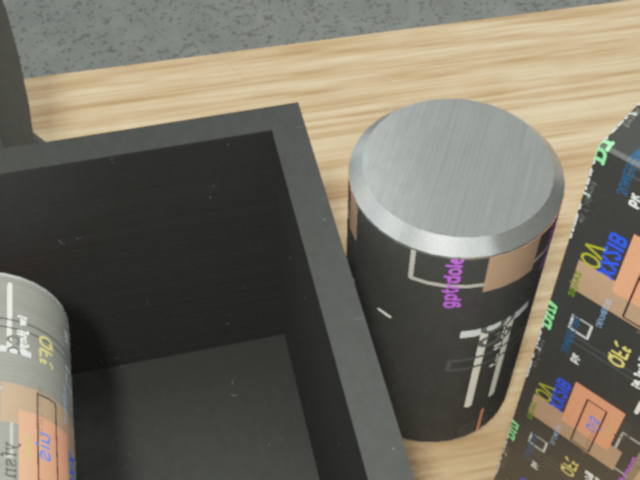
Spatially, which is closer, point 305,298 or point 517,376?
point 305,298

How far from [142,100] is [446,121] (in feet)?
0.75

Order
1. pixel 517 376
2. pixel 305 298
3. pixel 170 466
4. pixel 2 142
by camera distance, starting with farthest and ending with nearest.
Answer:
pixel 517 376 → pixel 170 466 → pixel 2 142 → pixel 305 298

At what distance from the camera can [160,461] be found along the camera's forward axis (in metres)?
0.36

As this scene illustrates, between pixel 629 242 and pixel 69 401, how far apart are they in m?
0.16

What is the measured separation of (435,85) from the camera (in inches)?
19.44

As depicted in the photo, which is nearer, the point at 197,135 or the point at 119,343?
the point at 197,135

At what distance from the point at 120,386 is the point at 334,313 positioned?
151 millimetres

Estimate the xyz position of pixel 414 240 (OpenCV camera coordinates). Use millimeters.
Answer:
(27, 0, 276)

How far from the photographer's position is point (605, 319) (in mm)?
251

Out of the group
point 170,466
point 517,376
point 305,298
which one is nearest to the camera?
point 305,298

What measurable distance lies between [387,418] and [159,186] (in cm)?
11.8

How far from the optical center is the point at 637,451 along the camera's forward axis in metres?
0.28

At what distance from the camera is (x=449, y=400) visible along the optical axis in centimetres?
33.8

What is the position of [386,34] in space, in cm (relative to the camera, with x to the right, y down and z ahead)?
(3.6, -11.1, 52.0)

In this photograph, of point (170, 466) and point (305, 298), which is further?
point (170, 466)

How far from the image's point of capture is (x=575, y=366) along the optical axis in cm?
27.3

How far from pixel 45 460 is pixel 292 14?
5.421 feet

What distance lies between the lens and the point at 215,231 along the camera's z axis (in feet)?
1.10

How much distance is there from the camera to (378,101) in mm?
487

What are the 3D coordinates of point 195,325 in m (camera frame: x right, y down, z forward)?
(-0.049, 0.033, 0.376)

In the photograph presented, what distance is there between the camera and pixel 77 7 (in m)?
1.84

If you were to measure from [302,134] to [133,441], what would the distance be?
0.466ft
